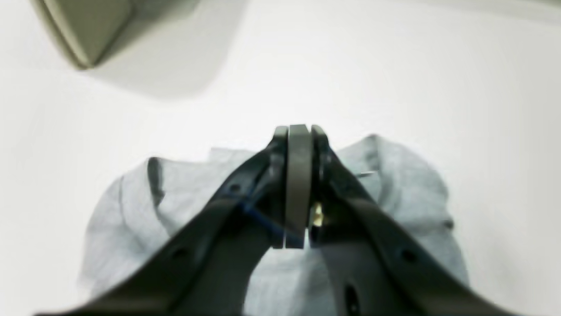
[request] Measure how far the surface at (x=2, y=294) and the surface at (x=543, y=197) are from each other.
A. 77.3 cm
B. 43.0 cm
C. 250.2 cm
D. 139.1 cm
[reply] B. 43.0 cm
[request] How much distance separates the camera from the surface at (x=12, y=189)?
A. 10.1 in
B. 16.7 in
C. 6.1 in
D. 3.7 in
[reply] A. 10.1 in
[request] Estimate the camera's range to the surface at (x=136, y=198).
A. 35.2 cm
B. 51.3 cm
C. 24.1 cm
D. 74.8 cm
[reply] C. 24.1 cm
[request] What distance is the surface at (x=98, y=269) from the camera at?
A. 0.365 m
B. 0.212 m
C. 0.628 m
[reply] B. 0.212 m
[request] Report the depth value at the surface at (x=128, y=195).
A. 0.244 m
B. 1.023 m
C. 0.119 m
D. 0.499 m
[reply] A. 0.244 m
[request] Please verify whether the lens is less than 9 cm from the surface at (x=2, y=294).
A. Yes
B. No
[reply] B. No
